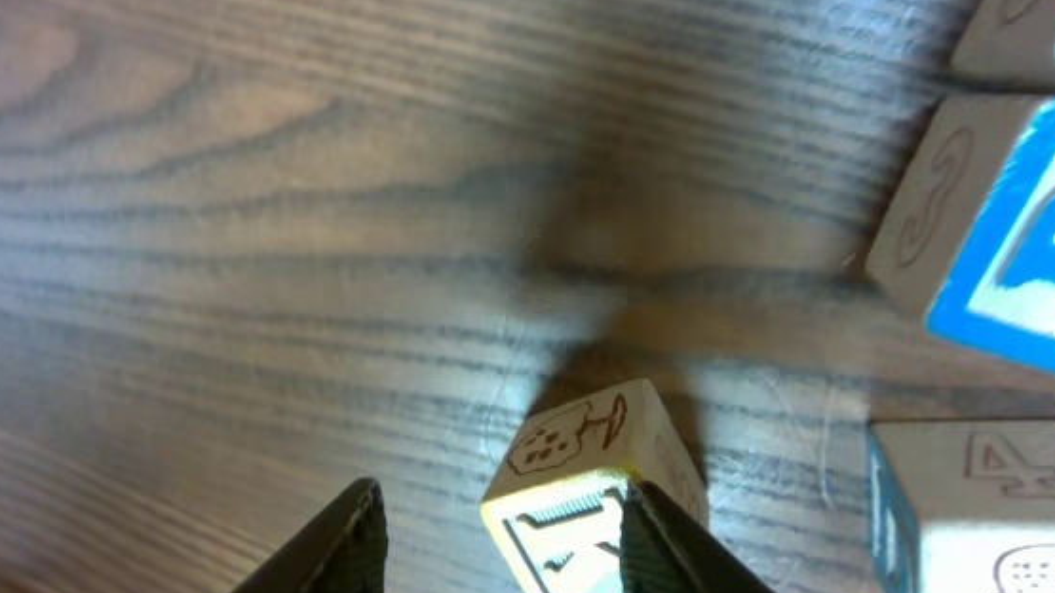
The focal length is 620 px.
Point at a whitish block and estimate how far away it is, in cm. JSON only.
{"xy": [595, 443], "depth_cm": 10.7}
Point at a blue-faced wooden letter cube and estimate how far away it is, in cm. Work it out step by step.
Position in the image: (989, 259)
Edges: (990, 97), (990, 350)
Span in the image = 350 - 97 = 253 px
Actual span: about 3.2 cm
Distance = focal length * actual span / span in the image = 620 * 3.2 / 253 = 7.8 cm
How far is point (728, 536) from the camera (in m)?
0.128
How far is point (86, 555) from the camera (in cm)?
19.5
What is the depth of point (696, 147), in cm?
10.7
